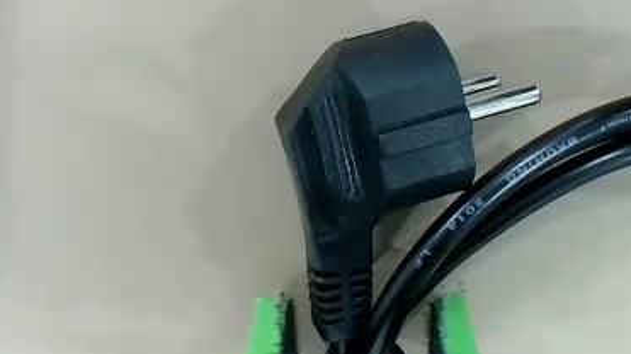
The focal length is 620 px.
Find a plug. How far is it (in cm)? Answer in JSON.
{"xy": [375, 126], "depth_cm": 11.2}
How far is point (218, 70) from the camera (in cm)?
13.9
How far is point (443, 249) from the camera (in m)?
0.140
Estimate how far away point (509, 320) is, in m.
0.162
